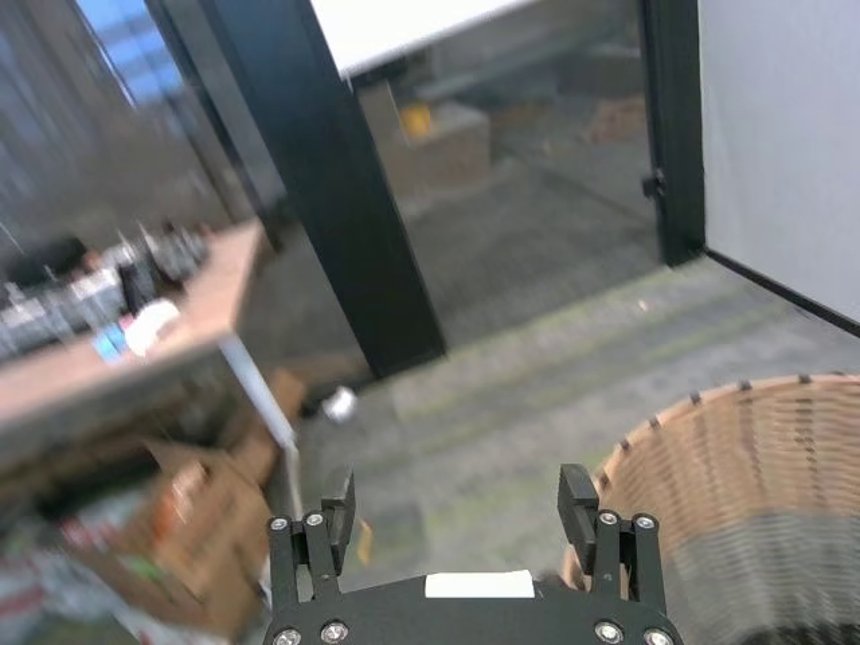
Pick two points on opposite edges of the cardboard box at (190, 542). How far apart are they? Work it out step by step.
Real span ≈ 42.5 cm
Edge pixels: (139, 608), (245, 474)
Apparent span = sqrt((245 - 139)^2 + (608 - 474)^2) = 171 px
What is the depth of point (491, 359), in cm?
186.1
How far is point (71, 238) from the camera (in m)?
1.23
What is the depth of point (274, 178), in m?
1.56
